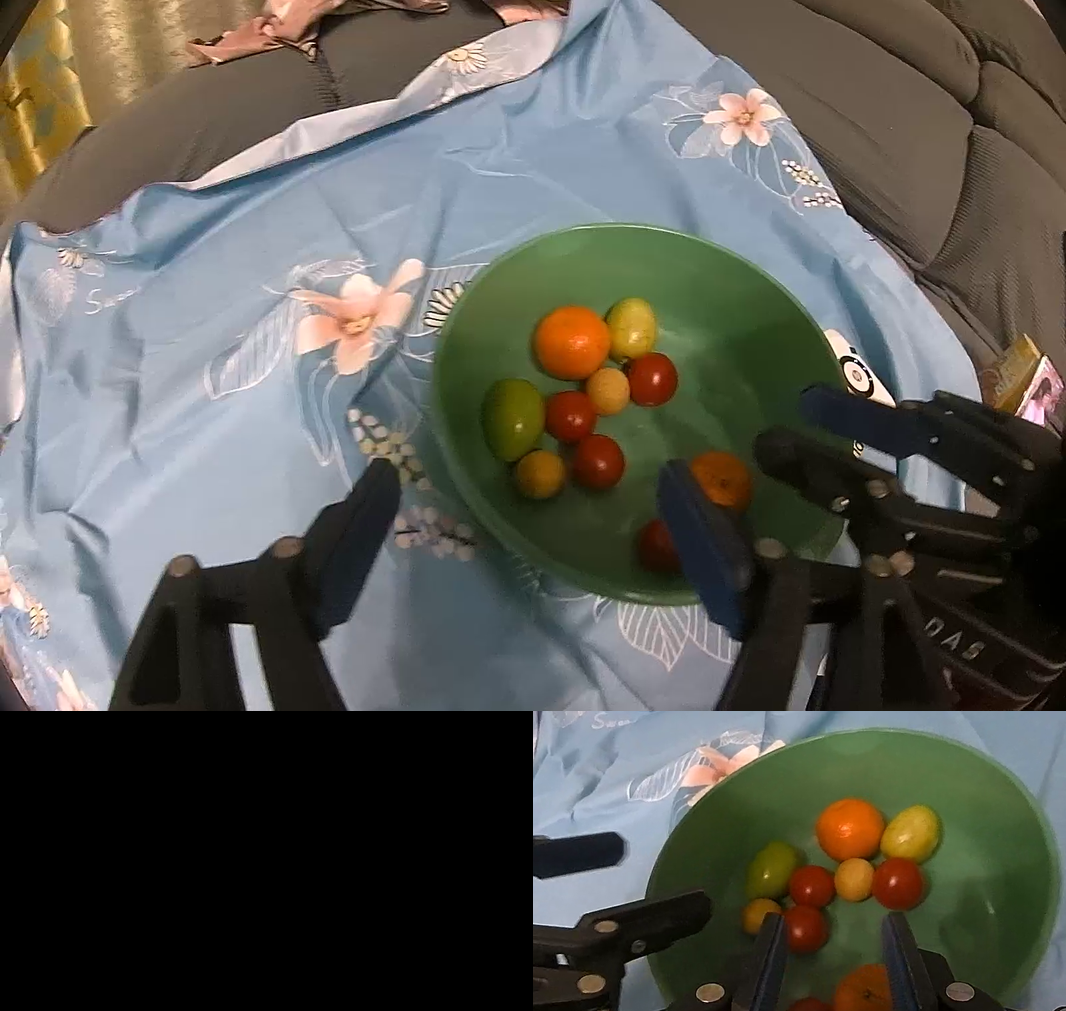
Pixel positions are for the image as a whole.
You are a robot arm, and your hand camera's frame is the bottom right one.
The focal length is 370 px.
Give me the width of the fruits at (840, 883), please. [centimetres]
2.4
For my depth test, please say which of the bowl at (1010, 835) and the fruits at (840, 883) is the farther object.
fruits
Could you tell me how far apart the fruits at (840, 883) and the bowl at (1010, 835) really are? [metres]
0.106
